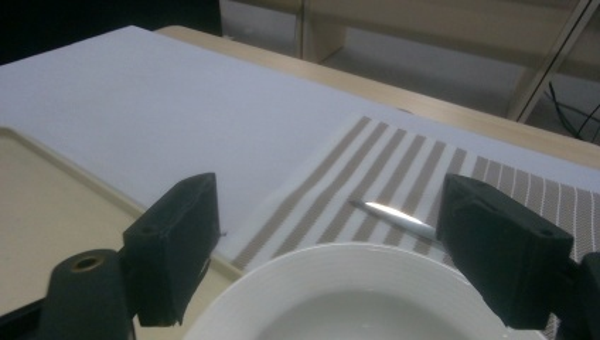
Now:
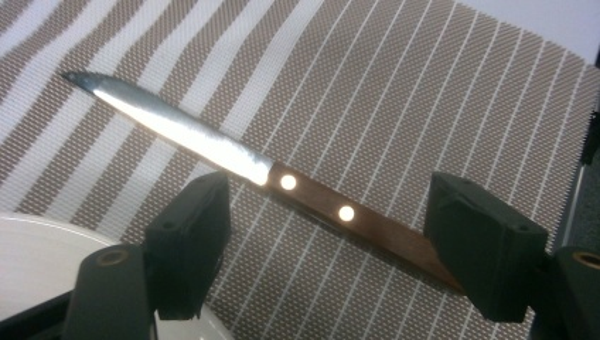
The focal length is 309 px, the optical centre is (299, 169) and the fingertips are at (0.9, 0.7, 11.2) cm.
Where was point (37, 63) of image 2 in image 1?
[336, 196]
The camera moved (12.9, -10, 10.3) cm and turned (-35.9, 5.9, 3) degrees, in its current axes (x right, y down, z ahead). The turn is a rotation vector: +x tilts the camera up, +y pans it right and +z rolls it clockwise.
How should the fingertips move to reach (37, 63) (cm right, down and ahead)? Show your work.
Same point in image 1: (336, 196)
Lens distortion: small
With the camera's turn undone = (336, 196) rotated by (35.9, -5.9, -3) degrees = (302, -17)
Disparity in x = 302 - 37 = 265 px
Pixels from centre = 302 - 299 = 3 px
Depth = (focal length * move right - pixels from centre * move ahead) / disparity = (309 * 12.9 - 3 * 10.3) / 265 = (3986.1 - 30.9) / 265 = 3955.2 / 265 = 14.9 cm
Right of the camera ~ -12.8 cm
Down from the camera ~ -5.2 cm
From the fingertips = (right, down, depth) - fingertips = (-12.8, -5.2, 14.9) - (0.9, 0.7, 11.2) = (-13.7, -5.9, 3.7) cm
Would the fingertips close on that exact spot? no
